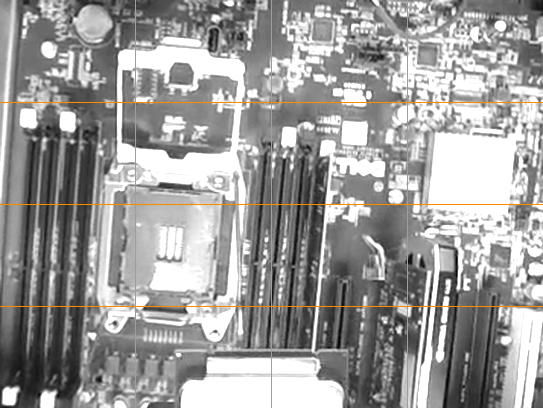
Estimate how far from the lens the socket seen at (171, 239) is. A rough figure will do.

322 mm

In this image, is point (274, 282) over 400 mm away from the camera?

no

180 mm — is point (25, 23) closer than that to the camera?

no

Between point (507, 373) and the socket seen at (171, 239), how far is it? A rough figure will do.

200 mm

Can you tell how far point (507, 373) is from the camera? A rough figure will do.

339 mm

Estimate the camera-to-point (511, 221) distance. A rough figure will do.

345 mm

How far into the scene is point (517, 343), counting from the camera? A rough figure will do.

332 mm

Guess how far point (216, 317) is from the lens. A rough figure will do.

323 mm

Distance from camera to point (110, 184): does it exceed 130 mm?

yes

